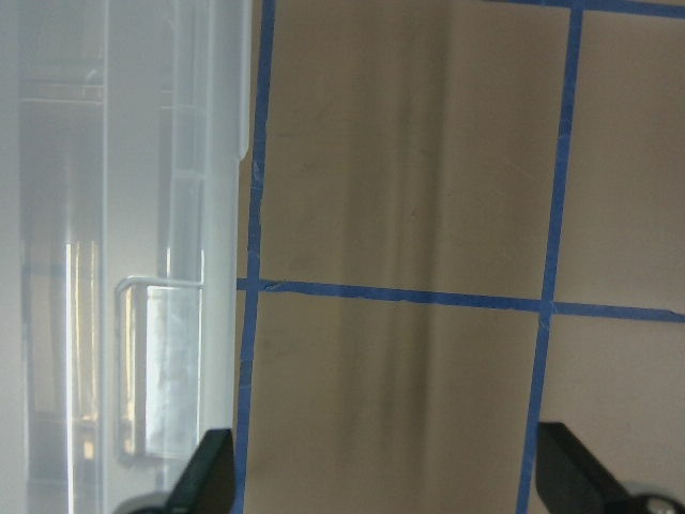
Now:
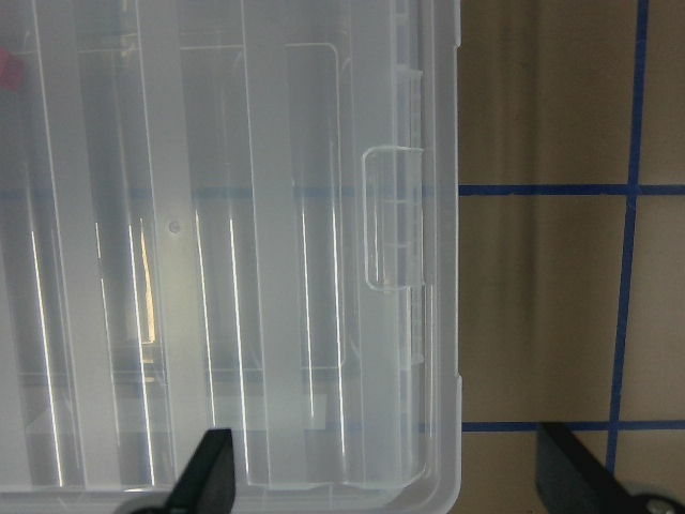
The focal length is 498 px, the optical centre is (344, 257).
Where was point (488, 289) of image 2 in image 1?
[371, 409]
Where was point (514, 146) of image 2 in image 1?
[409, 245]
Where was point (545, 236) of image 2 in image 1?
[441, 352]
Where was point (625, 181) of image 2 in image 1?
[538, 296]
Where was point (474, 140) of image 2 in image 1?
[363, 235]
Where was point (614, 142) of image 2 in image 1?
[527, 250]
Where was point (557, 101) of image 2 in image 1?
[462, 197]
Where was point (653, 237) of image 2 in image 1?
[568, 363]
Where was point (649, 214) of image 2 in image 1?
[564, 336]
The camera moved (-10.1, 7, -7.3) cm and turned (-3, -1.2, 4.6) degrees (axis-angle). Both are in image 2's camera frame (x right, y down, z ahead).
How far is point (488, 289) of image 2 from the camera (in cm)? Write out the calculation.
Same point in image 1: (371, 409)
Lens distortion: small
Without the rotation = (371, 409) rotated by (3, 1.2, -4.6) degrees = (392, 378)
Disparity in x = 392 - 488 = -96 px
Pixels from centre = 392 - 344 = 48 px
Depth = (focal length × move right - pixels from centre × move ahead) / disparity = (498 × (-10.1) - 48 × (-7.3)) / (-96) = (-5029.8 - (-350.4)) / (-96) = -4679.4 / (-96) = 48.7 cm
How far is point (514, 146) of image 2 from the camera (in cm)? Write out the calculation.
Same point in image 1: (409, 245)
Lens distortion: small
Without the rotation = (409, 245) rotated by (3, 1.2, -4.6) degrees = (418, 213)
Disparity in x = 418 - 514 = -96 px
Pixels from centre = 418 - 344 = 74 px
Depth = (focal length × move right - pixels from centre × move ahead) / disparity = (498 × (-10.1) - 74 × (-7.3)) / (-96) = (-5029.8 - (-540.2)) / (-96) = -4489.6 / (-96) = 46.8 cm
